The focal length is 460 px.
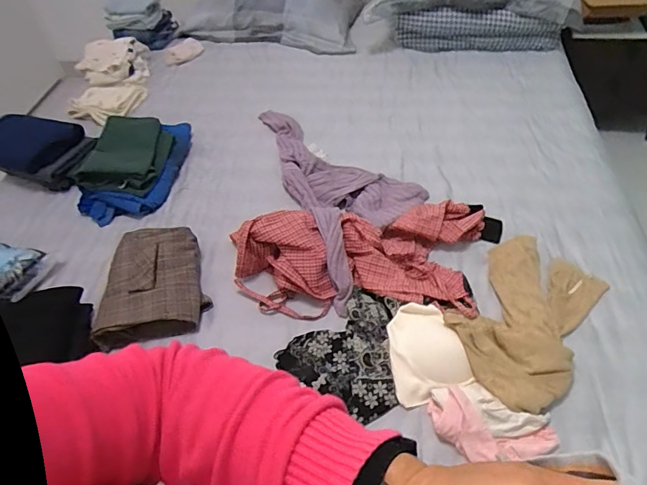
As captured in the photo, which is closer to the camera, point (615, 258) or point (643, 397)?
point (643, 397)

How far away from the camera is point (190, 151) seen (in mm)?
1416

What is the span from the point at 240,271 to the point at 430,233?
448 millimetres

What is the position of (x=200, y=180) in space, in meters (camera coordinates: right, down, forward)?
(-0.350, -0.178, 1.302)

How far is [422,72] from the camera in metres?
1.628

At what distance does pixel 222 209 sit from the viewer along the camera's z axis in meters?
1.214

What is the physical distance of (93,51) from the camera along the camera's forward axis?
1.746m

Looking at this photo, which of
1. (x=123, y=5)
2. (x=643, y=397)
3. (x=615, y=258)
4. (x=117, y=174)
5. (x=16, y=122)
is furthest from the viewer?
(x=123, y=5)

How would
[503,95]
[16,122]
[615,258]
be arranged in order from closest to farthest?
[615,258] < [16,122] < [503,95]

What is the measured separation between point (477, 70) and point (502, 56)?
5.11 inches

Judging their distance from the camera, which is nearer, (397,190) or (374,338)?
(374,338)

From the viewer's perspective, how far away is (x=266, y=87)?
167.5 centimetres

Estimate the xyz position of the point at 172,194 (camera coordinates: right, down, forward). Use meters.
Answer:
(-0.428, -0.137, 1.294)

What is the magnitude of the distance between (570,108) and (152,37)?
1634 mm

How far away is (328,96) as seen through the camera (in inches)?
60.67

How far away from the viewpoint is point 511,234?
110.3cm

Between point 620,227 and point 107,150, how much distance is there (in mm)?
1389

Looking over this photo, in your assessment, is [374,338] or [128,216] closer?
[374,338]

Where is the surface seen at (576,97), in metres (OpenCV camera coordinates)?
(0.813, -0.466, 1.462)

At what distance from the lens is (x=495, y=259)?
40.33 inches

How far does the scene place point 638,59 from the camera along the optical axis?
73.67 inches

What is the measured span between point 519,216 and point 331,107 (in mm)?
696

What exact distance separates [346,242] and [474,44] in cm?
110.9
